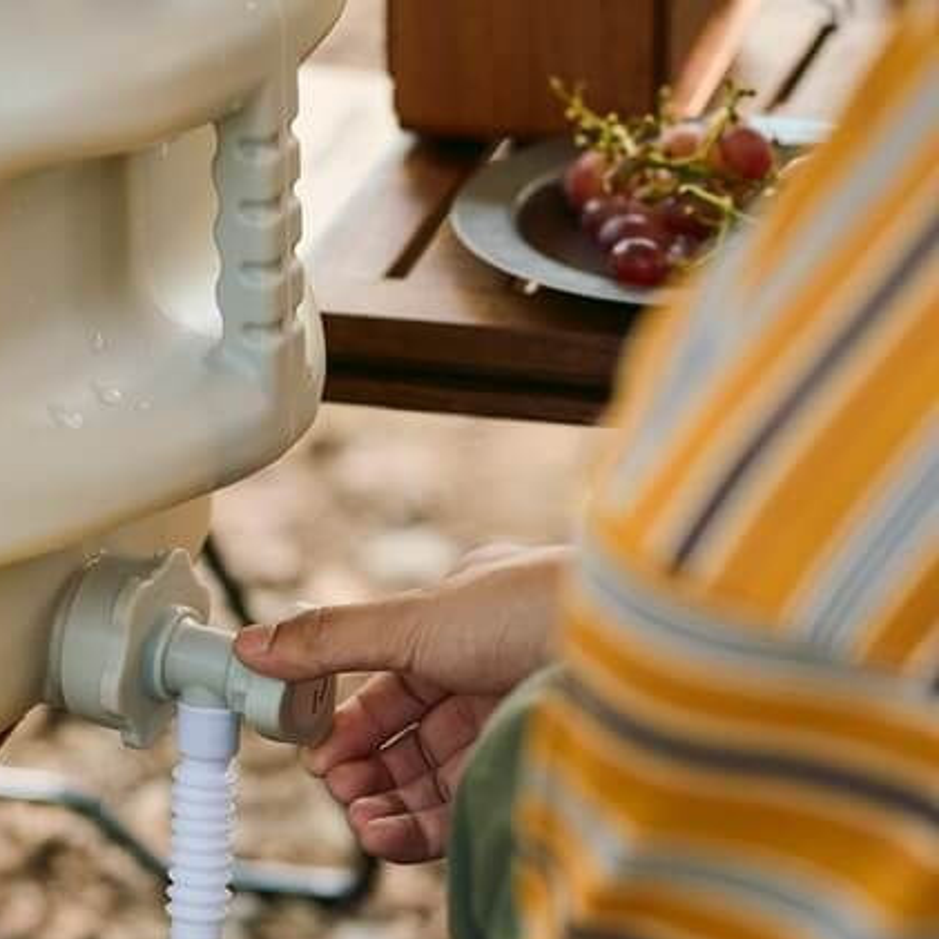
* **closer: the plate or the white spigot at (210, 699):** the white spigot
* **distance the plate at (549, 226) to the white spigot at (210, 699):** 1.4 feet
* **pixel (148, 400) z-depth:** 6.1 feet
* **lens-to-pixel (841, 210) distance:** 4.6 feet
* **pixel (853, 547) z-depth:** 4.6 feet
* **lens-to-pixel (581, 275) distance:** 7.2 feet
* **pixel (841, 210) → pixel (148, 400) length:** 1.6 feet
